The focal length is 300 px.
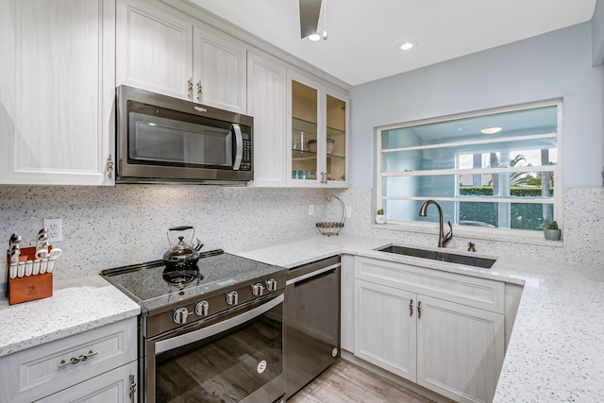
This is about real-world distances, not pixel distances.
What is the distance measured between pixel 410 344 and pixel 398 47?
213cm

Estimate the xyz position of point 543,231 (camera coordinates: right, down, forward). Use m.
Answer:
(1.76, 0.22, 2.19)

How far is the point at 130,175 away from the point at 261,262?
3.00 feet

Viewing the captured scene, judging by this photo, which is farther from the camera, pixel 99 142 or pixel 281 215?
pixel 281 215

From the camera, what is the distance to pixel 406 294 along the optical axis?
207 cm

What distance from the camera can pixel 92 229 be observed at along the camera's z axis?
1641 mm

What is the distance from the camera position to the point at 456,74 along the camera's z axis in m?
2.42

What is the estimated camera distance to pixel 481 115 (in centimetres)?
241

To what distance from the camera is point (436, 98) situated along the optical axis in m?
2.53

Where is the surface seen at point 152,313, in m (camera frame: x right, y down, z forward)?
(-0.61, 0.45, 1.21)

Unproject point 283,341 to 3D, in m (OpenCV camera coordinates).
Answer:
(-0.11, 0.86, 1.84)

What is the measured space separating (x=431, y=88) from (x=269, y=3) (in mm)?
1559

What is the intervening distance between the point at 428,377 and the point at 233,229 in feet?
5.61

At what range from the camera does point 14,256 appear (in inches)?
47.8

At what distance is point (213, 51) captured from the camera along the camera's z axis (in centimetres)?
185

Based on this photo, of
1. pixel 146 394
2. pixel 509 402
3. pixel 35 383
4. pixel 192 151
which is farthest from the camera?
pixel 192 151

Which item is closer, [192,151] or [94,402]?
[94,402]

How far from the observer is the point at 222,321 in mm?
1463

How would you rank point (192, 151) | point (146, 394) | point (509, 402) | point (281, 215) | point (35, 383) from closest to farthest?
1. point (509, 402)
2. point (35, 383)
3. point (146, 394)
4. point (192, 151)
5. point (281, 215)

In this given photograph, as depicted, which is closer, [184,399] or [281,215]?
[184,399]

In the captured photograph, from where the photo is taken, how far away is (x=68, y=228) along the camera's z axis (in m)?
1.57

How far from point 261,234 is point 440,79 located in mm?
1987

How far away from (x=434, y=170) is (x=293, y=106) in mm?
1383
